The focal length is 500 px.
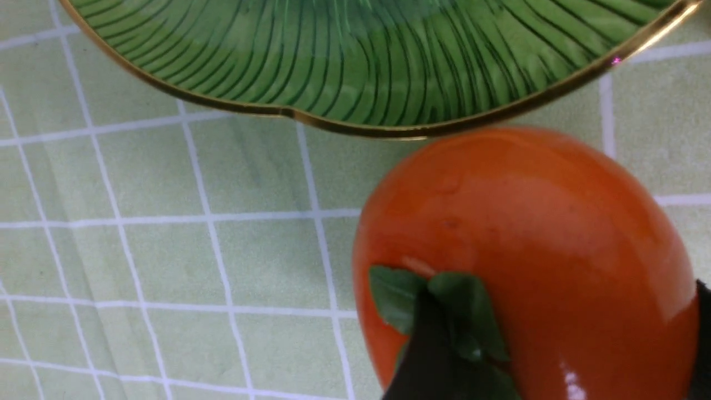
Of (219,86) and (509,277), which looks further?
(219,86)

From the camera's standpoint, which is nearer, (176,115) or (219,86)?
(219,86)

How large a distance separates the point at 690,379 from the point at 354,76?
10.2 cm

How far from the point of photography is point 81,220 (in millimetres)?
228

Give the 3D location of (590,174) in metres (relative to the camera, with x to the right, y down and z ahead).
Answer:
(0.043, -0.007, 0.097)

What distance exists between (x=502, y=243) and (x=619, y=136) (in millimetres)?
69

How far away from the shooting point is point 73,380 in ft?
0.871

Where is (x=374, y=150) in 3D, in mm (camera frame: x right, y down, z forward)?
(3, -19, 167)

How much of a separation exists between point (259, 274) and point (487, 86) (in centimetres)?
12.1

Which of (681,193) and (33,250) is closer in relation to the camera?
(681,193)

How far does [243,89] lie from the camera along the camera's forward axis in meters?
0.140

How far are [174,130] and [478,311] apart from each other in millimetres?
146

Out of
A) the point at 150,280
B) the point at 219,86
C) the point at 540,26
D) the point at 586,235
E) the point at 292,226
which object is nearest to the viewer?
the point at 586,235

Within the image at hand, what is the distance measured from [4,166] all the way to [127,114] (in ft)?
0.279

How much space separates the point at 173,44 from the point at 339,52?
0.049 m

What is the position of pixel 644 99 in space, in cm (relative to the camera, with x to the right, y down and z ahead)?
(7.4, -2.9, 13.5)

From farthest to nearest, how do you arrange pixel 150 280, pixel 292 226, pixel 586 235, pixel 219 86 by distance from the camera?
pixel 150 280 > pixel 292 226 > pixel 219 86 > pixel 586 235

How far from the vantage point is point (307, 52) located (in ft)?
0.472

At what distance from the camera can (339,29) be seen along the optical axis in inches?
5.76

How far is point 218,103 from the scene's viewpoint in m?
0.138

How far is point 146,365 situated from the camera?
0.240m

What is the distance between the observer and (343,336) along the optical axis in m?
0.194

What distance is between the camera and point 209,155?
0.631ft
